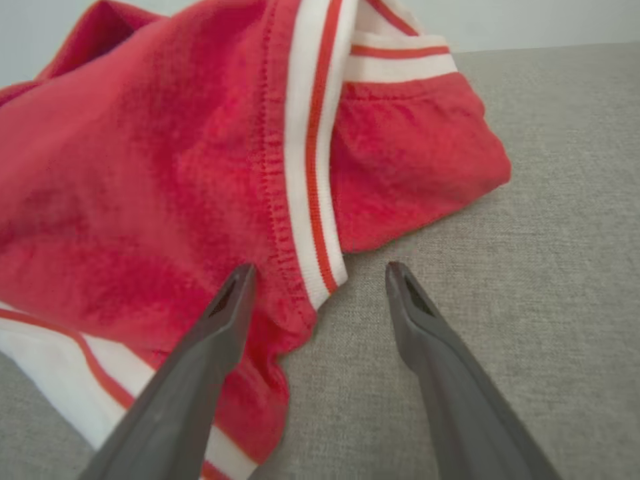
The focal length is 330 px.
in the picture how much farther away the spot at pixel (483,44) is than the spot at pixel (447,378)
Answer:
36.5 cm
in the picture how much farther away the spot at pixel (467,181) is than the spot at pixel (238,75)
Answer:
3.2 cm
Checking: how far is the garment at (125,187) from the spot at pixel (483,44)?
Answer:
49.7 cm
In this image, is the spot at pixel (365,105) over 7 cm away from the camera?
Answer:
Yes
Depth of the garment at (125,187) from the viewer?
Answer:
9.0 cm
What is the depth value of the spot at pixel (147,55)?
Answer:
8.7 cm
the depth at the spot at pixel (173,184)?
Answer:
9.5 cm
